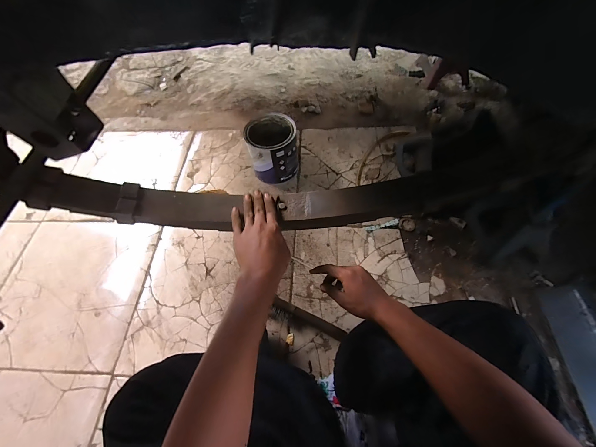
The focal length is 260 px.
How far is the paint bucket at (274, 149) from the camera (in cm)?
82.4
